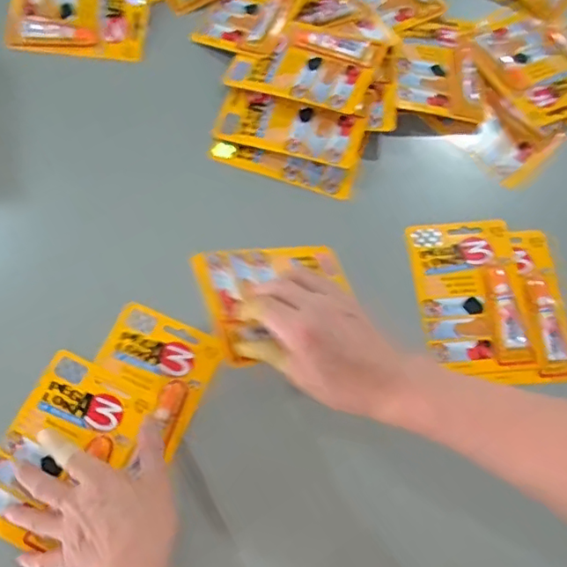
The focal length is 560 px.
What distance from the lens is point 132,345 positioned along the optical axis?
0.550 metres

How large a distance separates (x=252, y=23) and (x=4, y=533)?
60.3 cm

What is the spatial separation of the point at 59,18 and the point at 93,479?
53.7 centimetres

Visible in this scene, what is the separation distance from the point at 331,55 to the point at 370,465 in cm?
44.3

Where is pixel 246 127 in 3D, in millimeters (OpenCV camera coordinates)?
(-42, -176, 634)

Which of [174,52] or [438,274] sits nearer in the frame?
[438,274]

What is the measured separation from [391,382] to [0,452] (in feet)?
1.195

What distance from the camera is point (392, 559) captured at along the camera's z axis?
1.656 feet

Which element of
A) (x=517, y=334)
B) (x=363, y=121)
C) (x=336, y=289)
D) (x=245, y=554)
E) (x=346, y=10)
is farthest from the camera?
(x=346, y=10)

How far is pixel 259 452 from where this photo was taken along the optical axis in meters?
0.524

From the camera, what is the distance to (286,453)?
0.525 meters

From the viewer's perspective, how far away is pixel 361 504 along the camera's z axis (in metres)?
0.518

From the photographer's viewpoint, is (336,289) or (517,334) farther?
(517,334)

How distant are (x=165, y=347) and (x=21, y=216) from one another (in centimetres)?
30.5

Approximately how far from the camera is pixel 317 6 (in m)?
0.694

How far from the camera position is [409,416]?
1.292 ft

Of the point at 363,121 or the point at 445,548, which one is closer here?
the point at 445,548

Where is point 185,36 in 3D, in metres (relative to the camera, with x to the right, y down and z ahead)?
(-0.119, -0.300, 0.682)

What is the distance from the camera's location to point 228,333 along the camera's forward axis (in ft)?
1.571

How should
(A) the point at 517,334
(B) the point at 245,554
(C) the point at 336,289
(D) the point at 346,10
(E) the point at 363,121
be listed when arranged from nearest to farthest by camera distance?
(C) the point at 336,289, (B) the point at 245,554, (A) the point at 517,334, (E) the point at 363,121, (D) the point at 346,10

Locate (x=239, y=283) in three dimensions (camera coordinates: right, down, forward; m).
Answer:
(-0.039, 0.000, 0.504)

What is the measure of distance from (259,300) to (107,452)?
215 mm

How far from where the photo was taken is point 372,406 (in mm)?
402
